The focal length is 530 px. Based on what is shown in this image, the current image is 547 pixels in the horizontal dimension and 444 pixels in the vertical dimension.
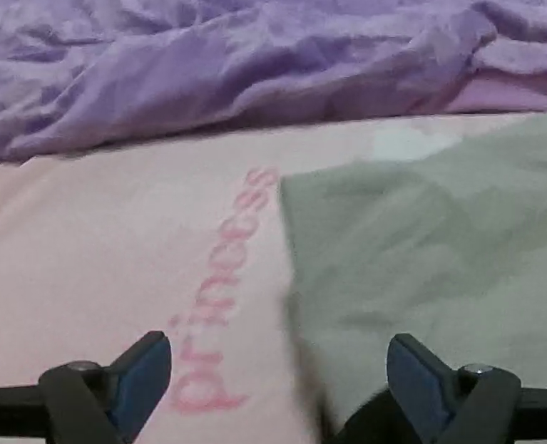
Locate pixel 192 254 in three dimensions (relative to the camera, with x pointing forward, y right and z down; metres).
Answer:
(0.347, -0.053, 0.022)

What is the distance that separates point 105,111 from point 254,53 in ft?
0.462

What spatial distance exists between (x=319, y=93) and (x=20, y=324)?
0.296 meters

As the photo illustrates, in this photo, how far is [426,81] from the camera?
0.452m

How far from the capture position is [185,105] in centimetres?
43.8

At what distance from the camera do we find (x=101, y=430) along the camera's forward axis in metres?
0.074

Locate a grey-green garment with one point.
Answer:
[520,247]

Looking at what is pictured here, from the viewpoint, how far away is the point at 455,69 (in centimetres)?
46.0

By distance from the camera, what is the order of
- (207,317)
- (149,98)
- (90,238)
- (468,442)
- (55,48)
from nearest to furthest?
(468,442) < (207,317) < (90,238) < (149,98) < (55,48)

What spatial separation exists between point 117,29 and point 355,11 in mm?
277

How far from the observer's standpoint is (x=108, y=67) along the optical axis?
45.9 cm

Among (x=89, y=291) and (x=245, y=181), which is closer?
(x=89, y=291)

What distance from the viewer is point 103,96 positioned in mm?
448

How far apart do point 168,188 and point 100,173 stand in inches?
2.84

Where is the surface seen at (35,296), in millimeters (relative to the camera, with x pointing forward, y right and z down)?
(324, -157, 50)

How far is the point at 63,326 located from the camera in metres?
0.303

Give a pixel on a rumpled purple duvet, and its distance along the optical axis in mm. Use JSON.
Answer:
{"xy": [234, 33], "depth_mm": 472}

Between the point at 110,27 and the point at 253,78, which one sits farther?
the point at 110,27

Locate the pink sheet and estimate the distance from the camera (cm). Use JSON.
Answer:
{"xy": [70, 261], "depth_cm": 34.9}

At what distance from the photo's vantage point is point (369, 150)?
0.424 m
